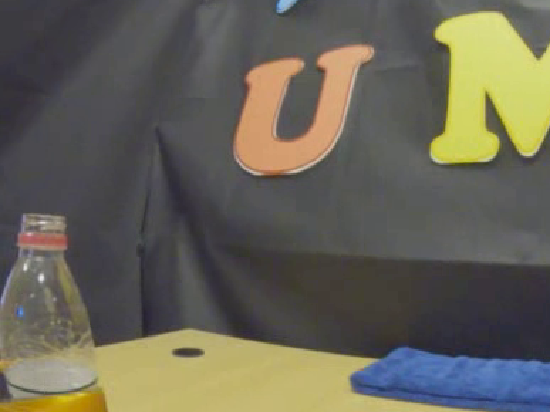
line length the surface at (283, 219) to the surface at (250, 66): 47.4 cm
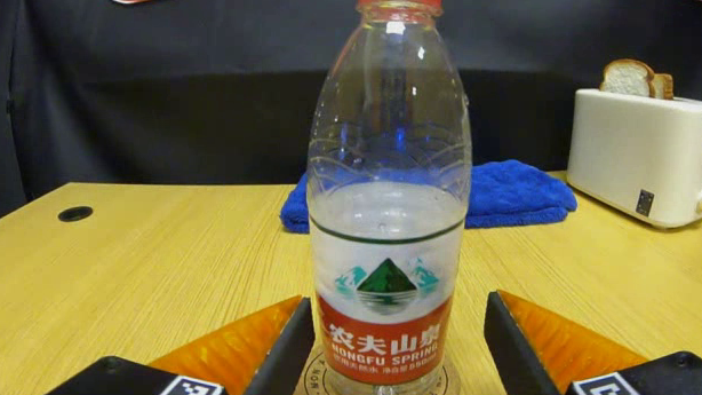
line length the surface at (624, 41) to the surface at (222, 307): 62.0 cm
